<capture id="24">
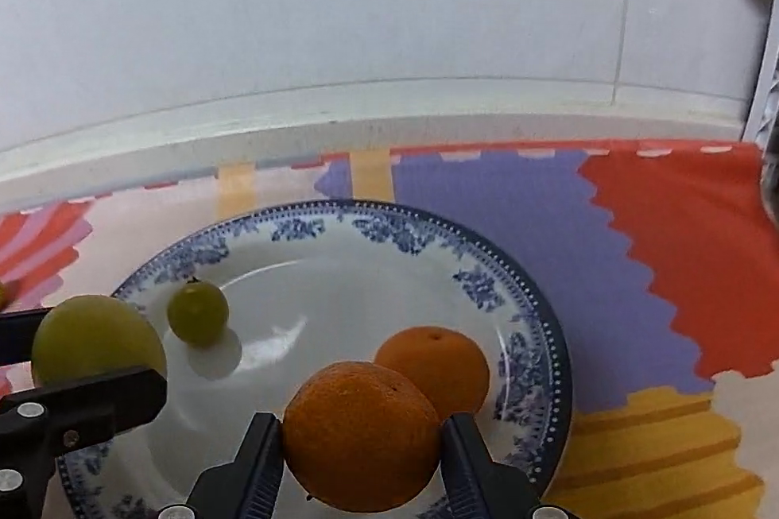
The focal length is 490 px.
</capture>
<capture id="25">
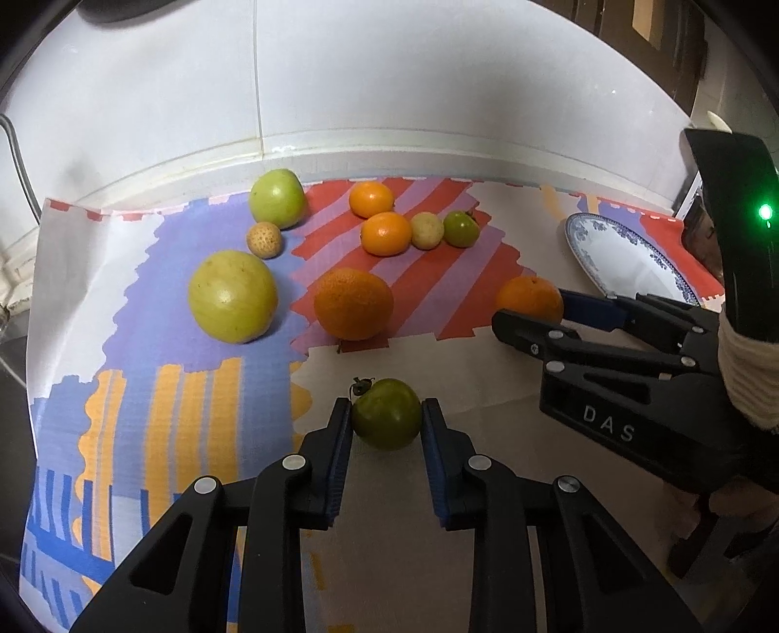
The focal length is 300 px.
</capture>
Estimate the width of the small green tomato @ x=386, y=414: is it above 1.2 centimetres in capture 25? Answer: Yes
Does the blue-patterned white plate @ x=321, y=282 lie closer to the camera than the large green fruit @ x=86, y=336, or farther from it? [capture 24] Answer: farther
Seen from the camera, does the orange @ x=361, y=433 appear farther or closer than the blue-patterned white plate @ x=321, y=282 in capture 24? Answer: closer
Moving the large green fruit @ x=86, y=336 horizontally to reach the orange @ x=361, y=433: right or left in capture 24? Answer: right
